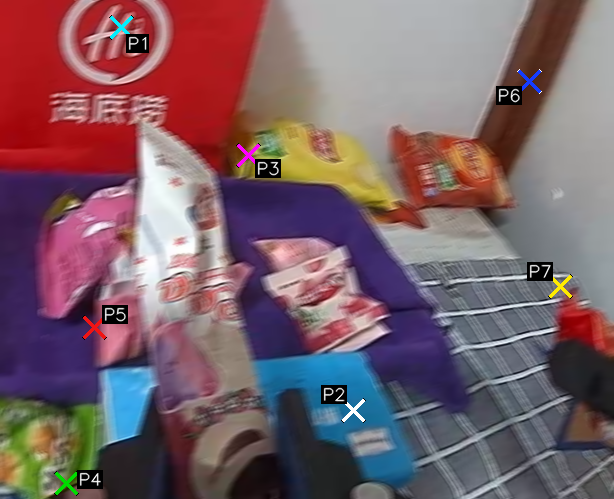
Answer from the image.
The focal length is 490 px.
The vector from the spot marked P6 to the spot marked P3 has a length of 47cm.
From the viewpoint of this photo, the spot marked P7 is 58cm away.
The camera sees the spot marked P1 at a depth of 33cm.
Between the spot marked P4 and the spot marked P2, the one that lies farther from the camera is the spot marked P2.
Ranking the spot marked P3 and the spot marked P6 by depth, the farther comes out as the spot marked P6.
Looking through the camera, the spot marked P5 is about 29cm away.
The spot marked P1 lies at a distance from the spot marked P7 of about 57cm.
